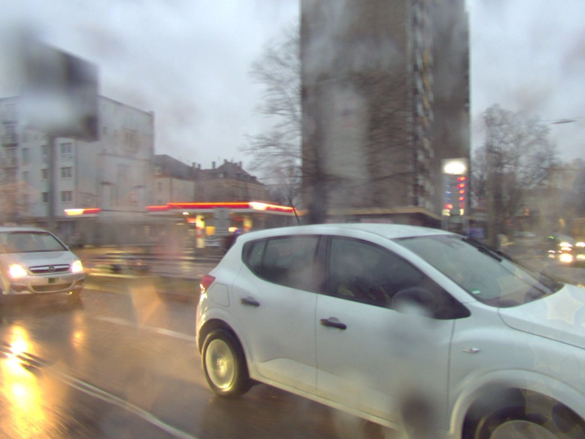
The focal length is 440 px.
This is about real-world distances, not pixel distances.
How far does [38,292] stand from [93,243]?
2.78 metres

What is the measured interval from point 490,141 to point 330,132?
28.7 meters

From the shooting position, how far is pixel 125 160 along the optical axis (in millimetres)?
13144

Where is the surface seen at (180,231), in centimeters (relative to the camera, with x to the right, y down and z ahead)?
(-333, 37, 1356)

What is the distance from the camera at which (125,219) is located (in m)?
13.1

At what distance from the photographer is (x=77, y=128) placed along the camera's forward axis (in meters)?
12.5

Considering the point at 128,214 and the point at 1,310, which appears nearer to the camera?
the point at 1,310

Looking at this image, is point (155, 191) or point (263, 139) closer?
point (155, 191)

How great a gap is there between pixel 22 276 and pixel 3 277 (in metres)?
0.33

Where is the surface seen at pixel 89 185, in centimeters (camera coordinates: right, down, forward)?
(-563, -91, 1280)

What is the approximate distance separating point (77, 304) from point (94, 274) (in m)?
2.28

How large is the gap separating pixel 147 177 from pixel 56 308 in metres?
4.23

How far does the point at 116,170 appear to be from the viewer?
1296cm

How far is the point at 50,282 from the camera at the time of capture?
10.2 m

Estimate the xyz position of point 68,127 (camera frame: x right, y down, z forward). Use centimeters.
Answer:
(-599, -240, 1240)

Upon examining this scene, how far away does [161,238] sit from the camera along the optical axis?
44.2ft

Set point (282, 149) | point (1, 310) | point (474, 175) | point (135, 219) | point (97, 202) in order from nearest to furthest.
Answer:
point (1, 310), point (97, 202), point (135, 219), point (474, 175), point (282, 149)

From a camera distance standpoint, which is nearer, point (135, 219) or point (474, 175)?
point (135, 219)

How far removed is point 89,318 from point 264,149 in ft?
49.7

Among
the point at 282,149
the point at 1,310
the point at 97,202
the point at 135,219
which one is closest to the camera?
the point at 1,310

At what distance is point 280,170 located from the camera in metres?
30.1

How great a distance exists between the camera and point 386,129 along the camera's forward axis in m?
7.84

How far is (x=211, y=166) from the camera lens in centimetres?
1383
